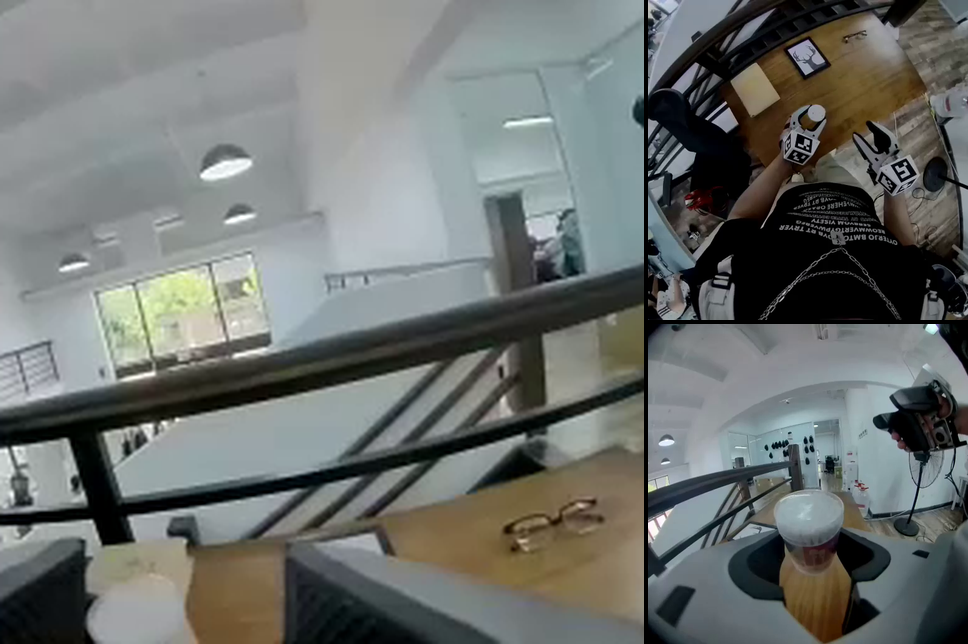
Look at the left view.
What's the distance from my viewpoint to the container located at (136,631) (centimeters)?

17.7 cm

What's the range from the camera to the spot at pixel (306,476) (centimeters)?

73.9 cm

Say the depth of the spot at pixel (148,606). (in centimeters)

19.5 cm

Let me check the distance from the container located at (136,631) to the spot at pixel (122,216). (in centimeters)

543.3 cm

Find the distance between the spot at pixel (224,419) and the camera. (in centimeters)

205.5 cm

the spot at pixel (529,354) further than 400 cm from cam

no

